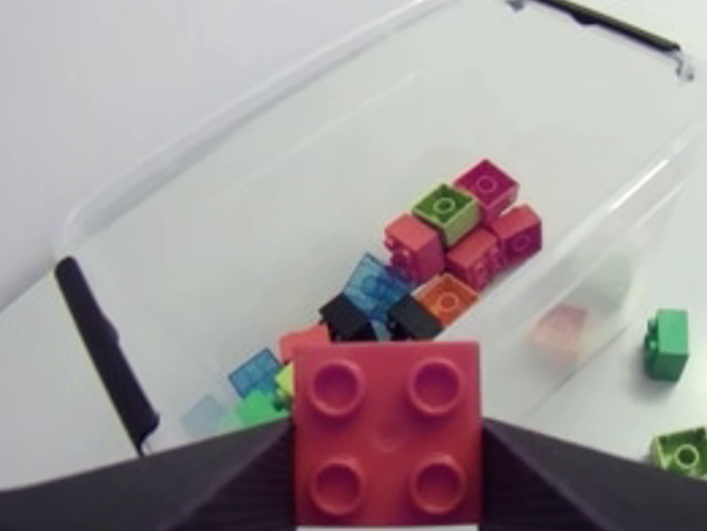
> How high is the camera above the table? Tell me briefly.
The lens's height over the table is 33.3cm.
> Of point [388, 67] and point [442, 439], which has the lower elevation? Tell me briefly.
Of point [388, 67] and point [442, 439], point [388, 67] is lower.
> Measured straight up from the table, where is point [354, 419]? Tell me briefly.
Relative to the table, the height of point [354, 419] is 24.3cm.
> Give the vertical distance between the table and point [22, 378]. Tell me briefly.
Point [22, 378] is 0.0cm above the table.
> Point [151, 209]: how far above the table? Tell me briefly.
Point [151, 209] is 15.6cm above the table.
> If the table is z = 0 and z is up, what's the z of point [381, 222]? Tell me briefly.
Point [381, 222] is 5.5cm above the table.
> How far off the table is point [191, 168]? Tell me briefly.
Relative to the table, the height of point [191, 168] is 16.1cm.
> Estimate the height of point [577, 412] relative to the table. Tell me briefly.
Point [577, 412] is 0.0cm above the table.
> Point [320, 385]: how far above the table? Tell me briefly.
Relative to the table, the height of point [320, 385] is 24.7cm.
